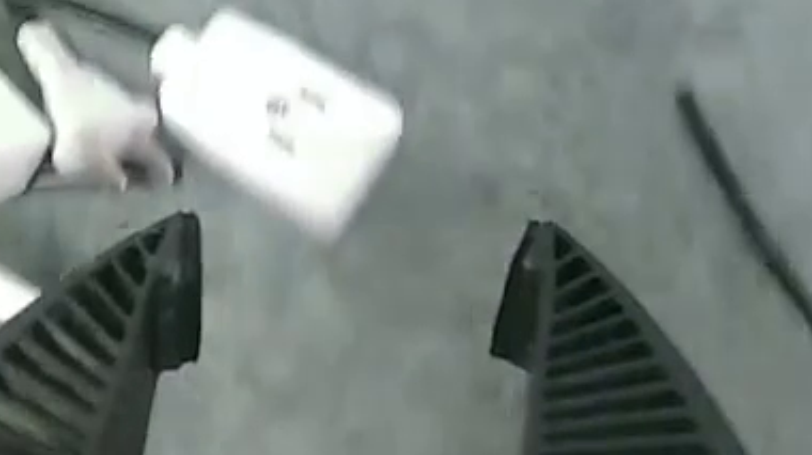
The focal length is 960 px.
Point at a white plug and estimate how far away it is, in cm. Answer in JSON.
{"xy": [295, 129], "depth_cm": 20.9}
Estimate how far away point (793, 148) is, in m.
0.23
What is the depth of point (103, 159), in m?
0.22
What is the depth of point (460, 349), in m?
0.21
